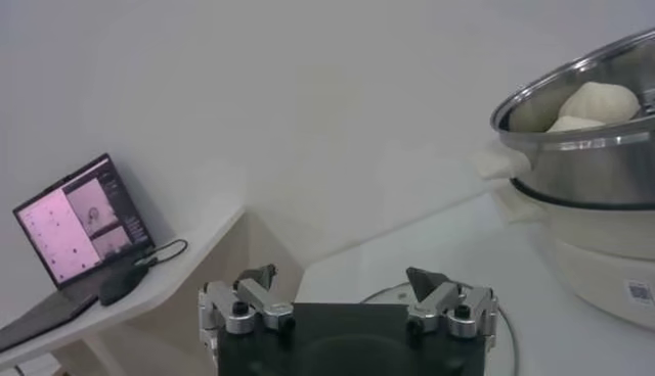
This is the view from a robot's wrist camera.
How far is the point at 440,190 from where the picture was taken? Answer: Approx. 717 millimeters
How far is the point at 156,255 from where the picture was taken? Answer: Approx. 730 millimeters
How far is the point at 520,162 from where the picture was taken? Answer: Approx. 334 millimeters
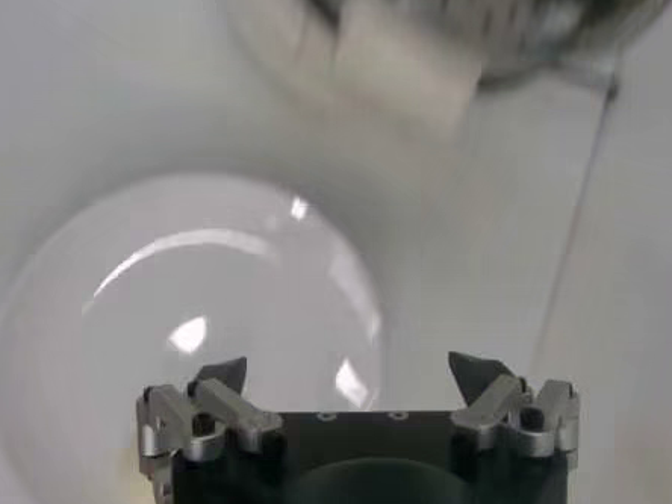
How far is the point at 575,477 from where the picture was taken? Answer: Approx. 471 millimeters
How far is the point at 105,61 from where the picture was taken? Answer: Approx. 380 millimeters
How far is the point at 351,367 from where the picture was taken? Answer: Approx. 457 millimeters
